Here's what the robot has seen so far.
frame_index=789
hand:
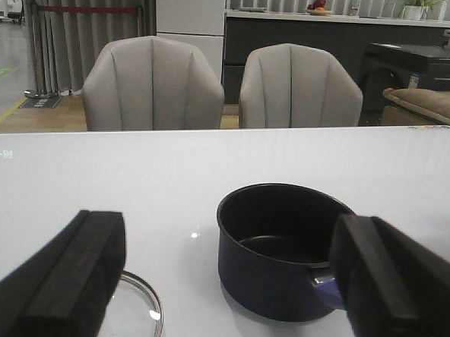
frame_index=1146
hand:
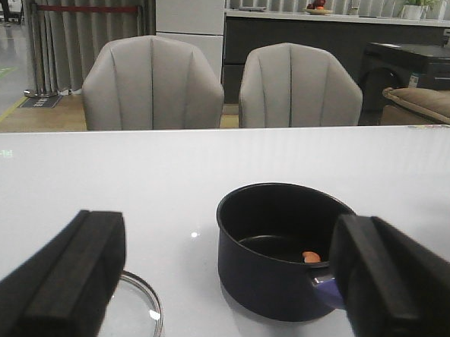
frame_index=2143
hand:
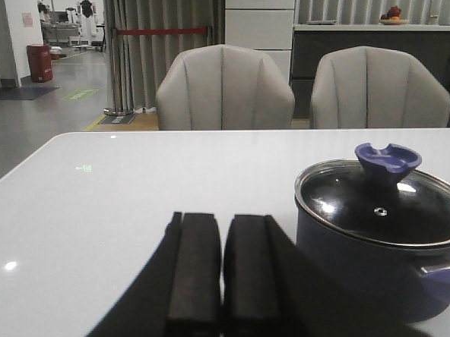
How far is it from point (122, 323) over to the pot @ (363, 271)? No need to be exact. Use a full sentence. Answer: The actual distance between point (122, 323) and the pot @ (363, 271) is close to 293 millimetres.
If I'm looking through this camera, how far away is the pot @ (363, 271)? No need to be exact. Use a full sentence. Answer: The picture puts the pot @ (363, 271) at a depth of 327 millimetres.
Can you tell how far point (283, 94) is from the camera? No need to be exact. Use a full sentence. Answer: The camera is separated from point (283, 94) by 1280 millimetres.
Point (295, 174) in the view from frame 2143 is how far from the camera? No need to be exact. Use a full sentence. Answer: The z-distance from the camera to point (295, 174) in the view from frame 2143 is 668 millimetres.
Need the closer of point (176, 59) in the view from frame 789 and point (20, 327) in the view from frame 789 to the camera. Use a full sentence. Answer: Between point (20, 327) in the view from frame 789 and point (176, 59) in the view from frame 789, the nearer to the camera turns out to be point (20, 327) in the view from frame 789.
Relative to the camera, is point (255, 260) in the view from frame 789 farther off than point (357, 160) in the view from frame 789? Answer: no
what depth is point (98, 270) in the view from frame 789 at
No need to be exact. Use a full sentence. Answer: The range from the camera to point (98, 270) in the view from frame 789 is 87 millimetres.
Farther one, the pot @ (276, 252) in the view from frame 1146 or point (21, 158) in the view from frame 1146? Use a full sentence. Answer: Checking the pot @ (276, 252) in the view from frame 1146 against point (21, 158) in the view from frame 1146, the farther from the camera turns out to be point (21, 158) in the view from frame 1146.
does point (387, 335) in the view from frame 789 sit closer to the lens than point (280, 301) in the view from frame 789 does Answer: yes
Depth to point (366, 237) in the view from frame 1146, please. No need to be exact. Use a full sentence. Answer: From where the picture was taken, point (366, 237) in the view from frame 1146 is about 97 millimetres away.
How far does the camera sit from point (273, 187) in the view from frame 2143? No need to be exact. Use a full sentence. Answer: Point (273, 187) in the view from frame 2143 appears at a camera distance of 616 millimetres.
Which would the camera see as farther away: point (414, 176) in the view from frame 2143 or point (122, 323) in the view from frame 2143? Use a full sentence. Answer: Given point (414, 176) in the view from frame 2143 and point (122, 323) in the view from frame 2143, the farther one from the lens is point (414, 176) in the view from frame 2143.
